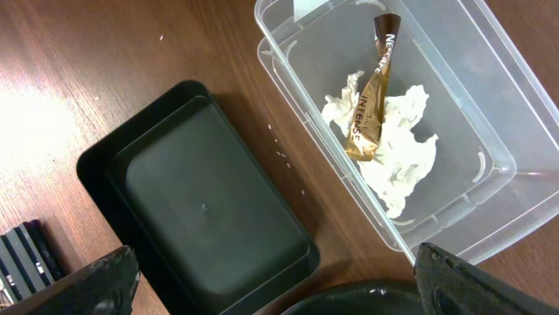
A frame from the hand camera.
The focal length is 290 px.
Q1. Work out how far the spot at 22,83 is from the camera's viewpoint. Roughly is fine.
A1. approx. 38 cm

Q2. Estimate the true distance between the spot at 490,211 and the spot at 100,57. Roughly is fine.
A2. approx. 54 cm

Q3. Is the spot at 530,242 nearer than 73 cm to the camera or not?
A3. yes

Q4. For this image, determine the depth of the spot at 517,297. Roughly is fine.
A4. approx. 6 cm

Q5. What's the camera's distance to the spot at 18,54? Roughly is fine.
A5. approx. 38 cm

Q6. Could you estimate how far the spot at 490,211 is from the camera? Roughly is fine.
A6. approx. 36 cm

